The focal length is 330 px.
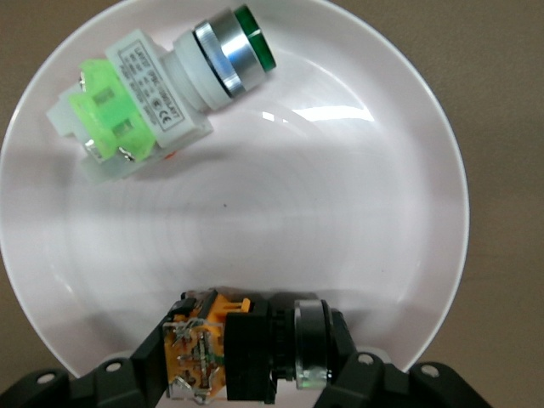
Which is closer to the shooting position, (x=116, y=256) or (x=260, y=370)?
(x=260, y=370)

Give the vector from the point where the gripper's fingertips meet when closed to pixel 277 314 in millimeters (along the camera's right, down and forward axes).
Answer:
(12, -15, -29)

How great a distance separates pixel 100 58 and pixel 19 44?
45 millimetres

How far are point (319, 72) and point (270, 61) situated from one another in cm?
2.6

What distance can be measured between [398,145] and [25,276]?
0.164 metres

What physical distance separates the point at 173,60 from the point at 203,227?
6.9 centimetres

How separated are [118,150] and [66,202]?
0.166 feet

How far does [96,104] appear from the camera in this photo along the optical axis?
0.109 m

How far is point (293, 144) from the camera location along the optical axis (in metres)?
0.138

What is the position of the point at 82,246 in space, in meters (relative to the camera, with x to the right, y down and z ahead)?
(-0.087, 0.019, 0.148)

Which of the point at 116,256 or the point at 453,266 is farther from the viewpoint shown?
the point at 116,256

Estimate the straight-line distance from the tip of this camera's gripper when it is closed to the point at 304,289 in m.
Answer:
0.035

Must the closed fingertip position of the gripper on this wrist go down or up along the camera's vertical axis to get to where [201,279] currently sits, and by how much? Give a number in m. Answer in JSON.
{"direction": "up", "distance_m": 0.026}

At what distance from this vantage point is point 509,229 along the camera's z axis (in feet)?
0.473

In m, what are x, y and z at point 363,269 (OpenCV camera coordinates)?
(0.040, 0.029, 0.147)

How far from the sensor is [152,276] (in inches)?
5.97

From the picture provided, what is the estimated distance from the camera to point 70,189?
0.464 feet

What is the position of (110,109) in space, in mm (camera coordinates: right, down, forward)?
(-54, -32, 109)

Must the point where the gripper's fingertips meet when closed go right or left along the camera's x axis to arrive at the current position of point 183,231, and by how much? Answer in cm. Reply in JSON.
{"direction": "left", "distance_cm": 3.0}

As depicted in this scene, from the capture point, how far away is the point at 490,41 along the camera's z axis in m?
0.130

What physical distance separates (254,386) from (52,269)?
101 mm

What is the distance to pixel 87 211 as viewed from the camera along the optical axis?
0.476 ft

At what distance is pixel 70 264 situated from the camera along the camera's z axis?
14.7 cm

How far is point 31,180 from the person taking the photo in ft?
0.436
